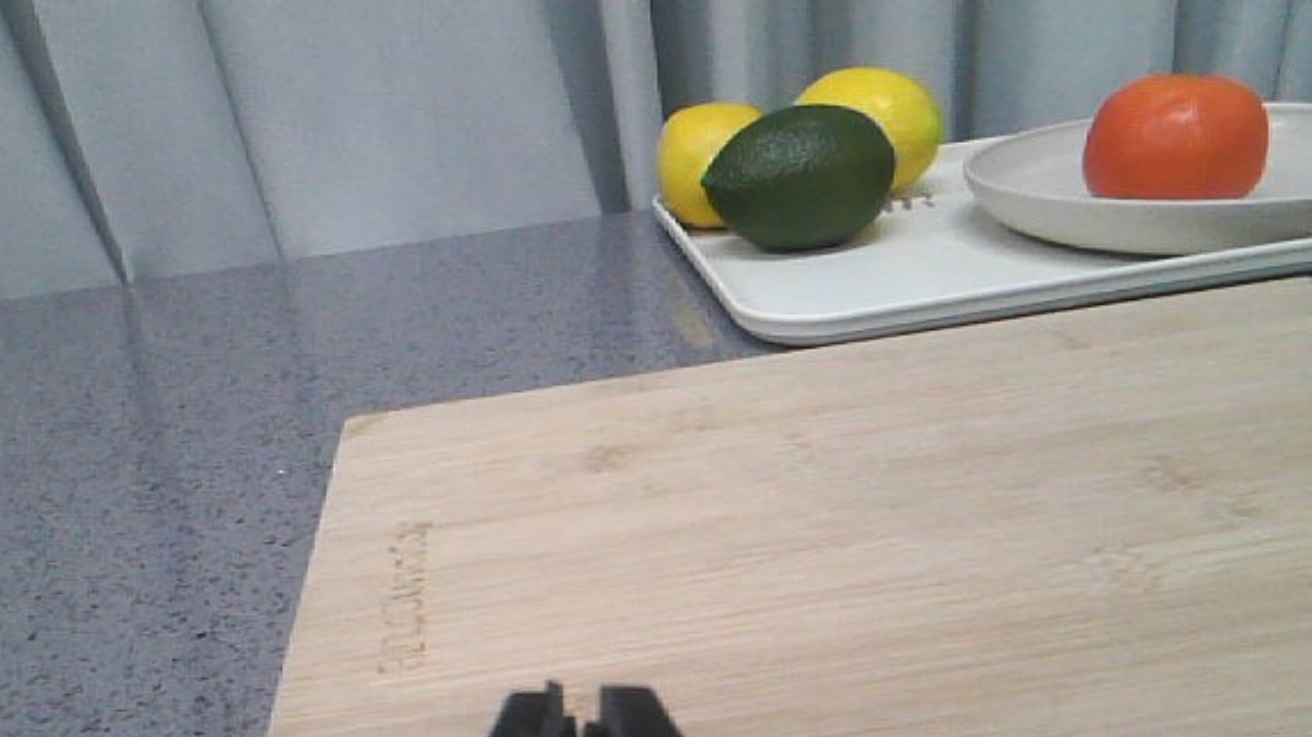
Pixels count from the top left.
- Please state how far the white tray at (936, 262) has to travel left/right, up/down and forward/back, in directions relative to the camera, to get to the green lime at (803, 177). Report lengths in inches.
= 2.2 to the left, 1.5 up, 0.2 forward
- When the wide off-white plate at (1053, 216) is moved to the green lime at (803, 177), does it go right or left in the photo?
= left
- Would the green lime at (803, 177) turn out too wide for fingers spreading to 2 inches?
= yes
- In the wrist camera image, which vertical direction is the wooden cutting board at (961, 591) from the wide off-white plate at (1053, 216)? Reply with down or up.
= down
